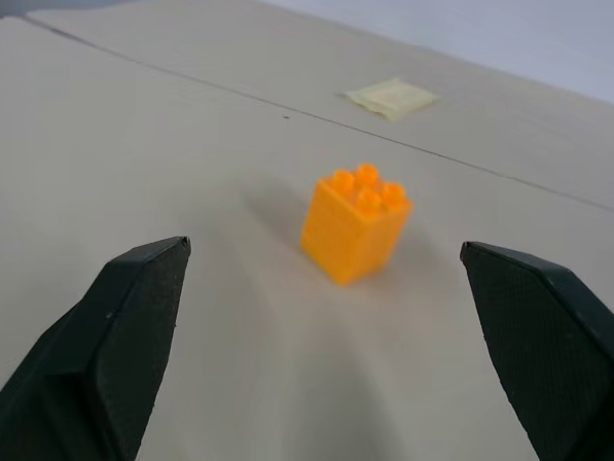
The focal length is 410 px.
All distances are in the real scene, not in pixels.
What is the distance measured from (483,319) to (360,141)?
0.703ft

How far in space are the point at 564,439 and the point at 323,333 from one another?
90mm

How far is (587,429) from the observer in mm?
61

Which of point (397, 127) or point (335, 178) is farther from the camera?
point (397, 127)

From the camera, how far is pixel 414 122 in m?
0.338

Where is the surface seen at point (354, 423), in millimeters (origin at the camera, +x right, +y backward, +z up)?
(14, -123, -59)

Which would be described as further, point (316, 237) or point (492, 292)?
point (316, 237)

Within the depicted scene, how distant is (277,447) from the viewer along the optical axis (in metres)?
0.110

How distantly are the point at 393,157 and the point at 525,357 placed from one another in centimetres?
21.8

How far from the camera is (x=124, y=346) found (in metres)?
0.065

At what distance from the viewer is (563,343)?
0.066 metres

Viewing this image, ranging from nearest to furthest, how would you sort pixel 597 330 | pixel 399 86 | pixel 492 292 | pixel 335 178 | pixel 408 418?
1. pixel 597 330
2. pixel 492 292
3. pixel 408 418
4. pixel 335 178
5. pixel 399 86

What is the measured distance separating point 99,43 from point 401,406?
0.352 metres

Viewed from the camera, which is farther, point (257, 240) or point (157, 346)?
point (257, 240)

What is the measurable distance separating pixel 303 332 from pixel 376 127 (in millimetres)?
213

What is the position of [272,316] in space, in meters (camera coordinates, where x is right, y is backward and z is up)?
(-0.013, -0.149, -0.031)

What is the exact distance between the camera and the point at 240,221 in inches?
7.35

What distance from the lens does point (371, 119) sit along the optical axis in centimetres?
32.5

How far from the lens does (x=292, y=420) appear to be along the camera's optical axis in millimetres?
119

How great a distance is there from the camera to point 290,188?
0.705 ft

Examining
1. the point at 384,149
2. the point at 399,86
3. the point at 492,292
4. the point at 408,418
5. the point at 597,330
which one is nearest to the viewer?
the point at 597,330

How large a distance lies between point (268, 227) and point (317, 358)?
2.74 inches

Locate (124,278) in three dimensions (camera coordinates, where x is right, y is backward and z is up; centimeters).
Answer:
(-3.1, -6.9, -0.8)
